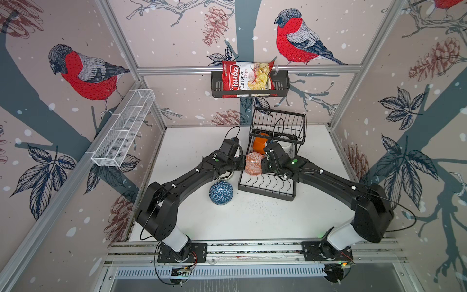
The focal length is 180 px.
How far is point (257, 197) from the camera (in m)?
0.903
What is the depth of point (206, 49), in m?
0.887
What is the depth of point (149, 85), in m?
1.024
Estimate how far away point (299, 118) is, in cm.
93.3
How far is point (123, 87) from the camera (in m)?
0.877
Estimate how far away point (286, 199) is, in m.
0.876
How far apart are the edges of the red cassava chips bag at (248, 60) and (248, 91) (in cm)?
14.3
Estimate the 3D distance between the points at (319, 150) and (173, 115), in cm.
98.5
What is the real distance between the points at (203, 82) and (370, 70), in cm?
90.3
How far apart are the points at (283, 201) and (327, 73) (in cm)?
74.0
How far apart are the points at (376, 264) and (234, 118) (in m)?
1.039
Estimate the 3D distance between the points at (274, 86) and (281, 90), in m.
0.042
